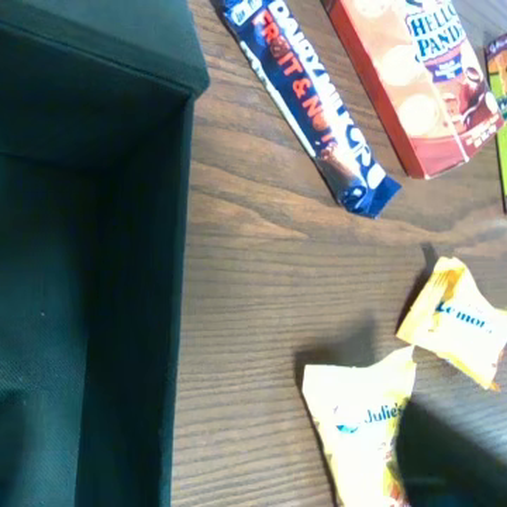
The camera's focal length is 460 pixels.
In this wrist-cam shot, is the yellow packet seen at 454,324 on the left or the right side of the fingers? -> right
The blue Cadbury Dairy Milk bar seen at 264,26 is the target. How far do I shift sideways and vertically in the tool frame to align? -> right: 2.9 cm, then up: 7.4 cm
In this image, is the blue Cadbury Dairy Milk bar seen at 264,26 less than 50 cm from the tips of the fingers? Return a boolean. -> true
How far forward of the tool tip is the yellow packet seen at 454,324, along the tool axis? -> 15.5 cm
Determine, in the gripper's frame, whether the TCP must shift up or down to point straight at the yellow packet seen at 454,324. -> down
